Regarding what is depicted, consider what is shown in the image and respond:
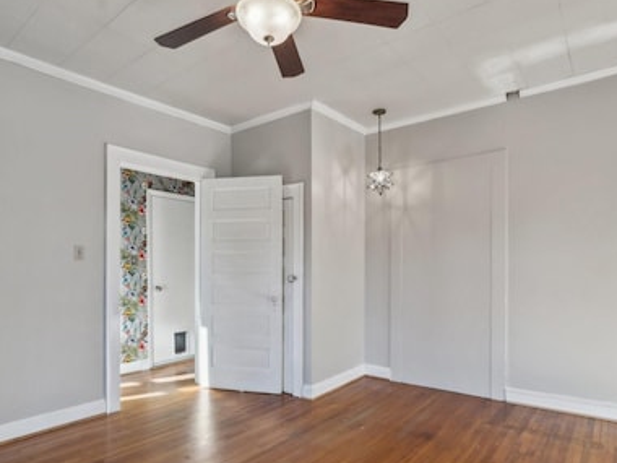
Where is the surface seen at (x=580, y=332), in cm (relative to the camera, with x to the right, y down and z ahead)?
(229, 86, 340)

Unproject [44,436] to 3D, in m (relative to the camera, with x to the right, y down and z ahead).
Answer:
(-1.95, 1.52, 2.80)

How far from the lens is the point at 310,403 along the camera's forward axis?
3587 millimetres

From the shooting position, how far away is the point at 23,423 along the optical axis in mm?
2790

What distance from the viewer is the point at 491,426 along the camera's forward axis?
3097mm

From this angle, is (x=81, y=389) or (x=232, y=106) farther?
(x=232, y=106)

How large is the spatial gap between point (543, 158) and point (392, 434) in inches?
107

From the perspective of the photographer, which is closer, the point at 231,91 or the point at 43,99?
the point at 43,99

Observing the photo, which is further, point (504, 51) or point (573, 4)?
point (504, 51)

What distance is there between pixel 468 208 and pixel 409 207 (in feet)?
1.98

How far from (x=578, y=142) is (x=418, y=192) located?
142 centimetres

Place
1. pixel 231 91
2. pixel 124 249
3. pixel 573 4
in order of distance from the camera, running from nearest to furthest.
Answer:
pixel 573 4 → pixel 231 91 → pixel 124 249

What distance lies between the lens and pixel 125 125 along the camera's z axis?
3.66 metres

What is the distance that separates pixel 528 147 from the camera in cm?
380

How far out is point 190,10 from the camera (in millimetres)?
2586

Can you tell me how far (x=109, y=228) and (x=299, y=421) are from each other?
7.49 feet

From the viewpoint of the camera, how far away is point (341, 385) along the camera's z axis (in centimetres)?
410

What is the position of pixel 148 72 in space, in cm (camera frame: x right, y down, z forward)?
(-128, -125, 334)

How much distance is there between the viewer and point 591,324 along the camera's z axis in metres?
3.36

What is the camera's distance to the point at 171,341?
521cm

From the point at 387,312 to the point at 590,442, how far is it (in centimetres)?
210

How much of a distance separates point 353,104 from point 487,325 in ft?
8.17

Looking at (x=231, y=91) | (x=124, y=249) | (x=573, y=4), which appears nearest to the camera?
(x=573, y=4)
